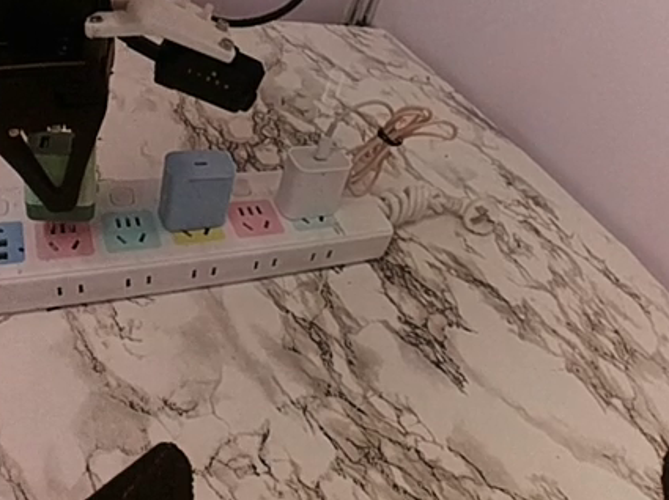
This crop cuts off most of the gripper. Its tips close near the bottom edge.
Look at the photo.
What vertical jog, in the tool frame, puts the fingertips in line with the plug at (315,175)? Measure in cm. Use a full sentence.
The TCP, moving up or down in the gripper's frame to center on the plug at (315,175), needs to go 4.9 centimeters down.
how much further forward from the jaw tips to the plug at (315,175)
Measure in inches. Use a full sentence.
The forward distance from the fingertips along the tool axis to the plug at (315,175) is 10.3 inches.
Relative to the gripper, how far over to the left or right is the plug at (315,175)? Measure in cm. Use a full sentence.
The horizontal offset in the image from the tool tip to the plug at (315,175) is 6.5 centimeters to the left.
